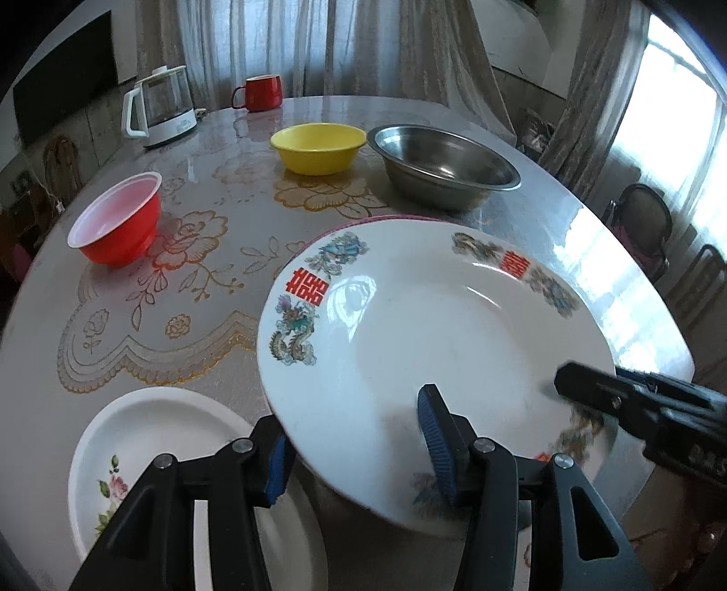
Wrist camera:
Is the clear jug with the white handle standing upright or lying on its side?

The jug is standing upright.

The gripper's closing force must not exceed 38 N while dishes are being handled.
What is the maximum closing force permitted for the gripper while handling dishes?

38 N

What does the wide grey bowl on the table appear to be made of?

It appears to be made of shiny metal, such as stainless steel.

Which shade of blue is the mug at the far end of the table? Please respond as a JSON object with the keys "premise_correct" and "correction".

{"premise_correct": false, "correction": "The mug is red, not blue."}

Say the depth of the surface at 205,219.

Roughly 247 mm.

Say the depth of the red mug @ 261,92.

Roughly 437 mm.

